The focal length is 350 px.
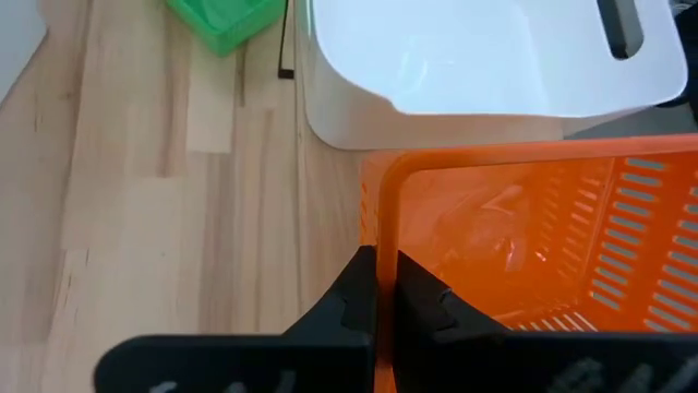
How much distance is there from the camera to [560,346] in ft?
0.116

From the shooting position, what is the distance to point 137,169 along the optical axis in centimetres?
32.3

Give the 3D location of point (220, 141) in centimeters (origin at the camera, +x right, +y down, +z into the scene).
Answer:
(-12.4, -5.6, 34.7)

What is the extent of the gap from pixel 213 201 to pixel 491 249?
0.820 feet

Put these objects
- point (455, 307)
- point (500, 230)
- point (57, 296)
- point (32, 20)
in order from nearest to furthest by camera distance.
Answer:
point (455, 307), point (500, 230), point (57, 296), point (32, 20)

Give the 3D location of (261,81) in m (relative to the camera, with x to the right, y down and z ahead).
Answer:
(-0.090, -0.123, 0.371)

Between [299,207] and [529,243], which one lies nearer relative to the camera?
[529,243]

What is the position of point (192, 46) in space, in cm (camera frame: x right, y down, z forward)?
(-15.9, -15.6, 36.2)

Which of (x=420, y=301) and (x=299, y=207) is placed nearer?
(x=420, y=301)

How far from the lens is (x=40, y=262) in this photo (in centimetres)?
28.9

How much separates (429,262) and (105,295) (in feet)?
0.901

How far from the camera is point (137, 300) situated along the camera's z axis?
11.81 inches

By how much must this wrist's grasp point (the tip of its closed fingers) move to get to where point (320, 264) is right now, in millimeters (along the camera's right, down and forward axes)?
(-37, 46, 236)

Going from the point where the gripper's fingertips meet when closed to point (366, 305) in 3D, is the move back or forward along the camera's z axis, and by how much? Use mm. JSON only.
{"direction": "back", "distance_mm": 41}

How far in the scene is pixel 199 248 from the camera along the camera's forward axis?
32.1 centimetres

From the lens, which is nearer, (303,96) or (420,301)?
(420,301)

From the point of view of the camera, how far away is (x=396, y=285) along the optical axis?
8.1cm

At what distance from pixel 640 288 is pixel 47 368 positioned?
0.402 metres

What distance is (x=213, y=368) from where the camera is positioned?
0.035m

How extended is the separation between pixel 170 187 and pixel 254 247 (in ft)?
0.312

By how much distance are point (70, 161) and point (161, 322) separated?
164 millimetres

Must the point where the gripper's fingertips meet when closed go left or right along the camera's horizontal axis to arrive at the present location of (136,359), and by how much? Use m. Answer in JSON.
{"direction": "left", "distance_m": 0.032}

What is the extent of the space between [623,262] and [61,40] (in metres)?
0.474

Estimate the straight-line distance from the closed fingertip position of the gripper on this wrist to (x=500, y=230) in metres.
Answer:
0.109

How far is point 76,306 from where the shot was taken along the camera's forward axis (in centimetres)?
28.8

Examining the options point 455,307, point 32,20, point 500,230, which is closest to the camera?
point 455,307

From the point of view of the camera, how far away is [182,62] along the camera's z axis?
0.355 metres
